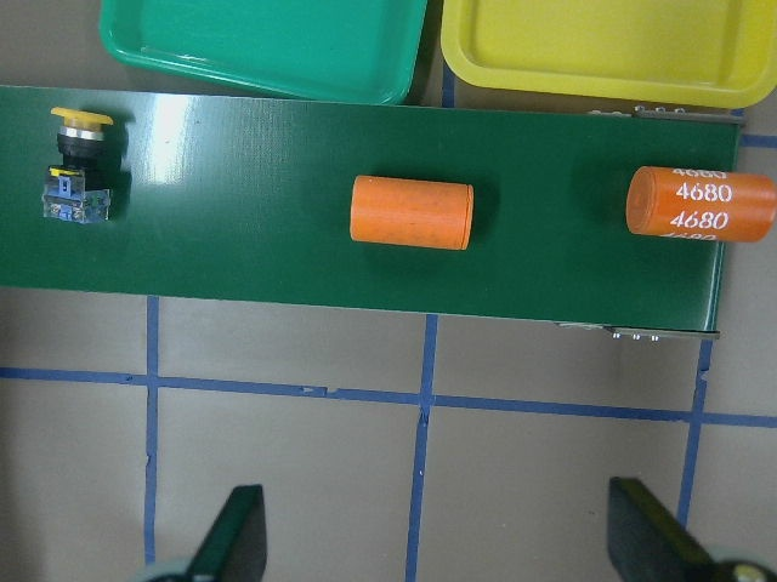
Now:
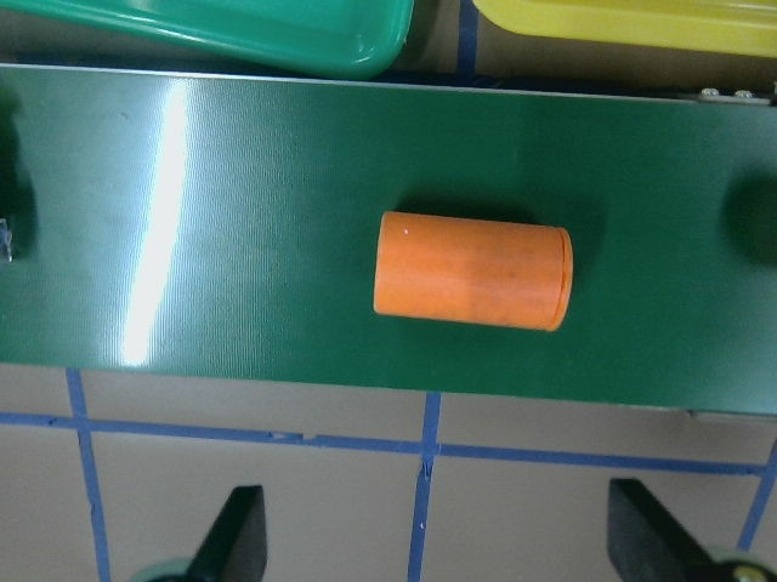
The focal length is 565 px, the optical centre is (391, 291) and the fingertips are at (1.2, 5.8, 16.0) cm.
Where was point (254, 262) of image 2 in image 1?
[274, 219]
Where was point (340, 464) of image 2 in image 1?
[355, 414]
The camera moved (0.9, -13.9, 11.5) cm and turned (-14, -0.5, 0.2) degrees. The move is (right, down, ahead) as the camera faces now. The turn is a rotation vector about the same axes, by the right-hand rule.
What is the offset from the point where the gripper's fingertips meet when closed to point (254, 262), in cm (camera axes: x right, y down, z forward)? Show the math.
Same point in image 1: (274, 219)
Lens distortion: small
Corrected for the turn = (274, 219) rotated by (14, 0.5, -0.2) degrees = (271, 72)
Shift in y = 72 - 262 = -190 px
Pixels from centre = 72 - 291 = -219 px
Depth = (focal length × move down - pixels from centre × move ahead) / shift = (565 × (-13.9) - (-219) × 11.5) / (-190) = (-7853.5 - (-2518.5)) / (-190) = -5335 / (-190) = 28.1 cm
Right of the camera = (x - centre x) × depth / focal length = (254 - 391) × 28.1 / 565 = -6.8 cm
Down from the camera = (y - centre y) × depth / focal length = (262 - 291) × 28.1 / 565 = -1.4 cm
From the fingertips = (right, down, depth) - fingertips = (-6.8, -1.4, 28.1) - (1.2, 5.8, 16.0) = (-8.0, -7.2, 12.1) cm
Would the fingertips close on that exact spot? no
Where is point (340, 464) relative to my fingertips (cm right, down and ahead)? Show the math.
Same point in image 1: (355, 414)
Lens distortion: small
Corrected for the turn = (355, 414) rotated by (14, 0.5, -0.2) degrees = (361, 274)
Shift in y = 274 - 464 = -190 px
Pixels from centre = 274 - 291 = -17 px
Depth = (focal length × move down - pixels from centre × move ahead) / shift = (565 × (-13.9) - (-17) × 11.5) / (-190) = (-7853.5 - (-195.5)) / (-190) = -7658 / (-190) = 40.3 cm
Right of the camera = (x - centre x) × depth / focal length = (340 - 391) × 40.3 / 565 = -3.6 cm
Down from the camera = (y - centre y) × depth / focal length = (464 - 291) × 40.3 / 565 = 12.3 cm
From the fingertips = (right, down, depth) - fingertips = (-3.6, 12.3, 40.3) - (1.2, 5.8, 16.0) = (-4.8, 6.5, 24.3) cm
Would the fingertips close on that exact spot? no
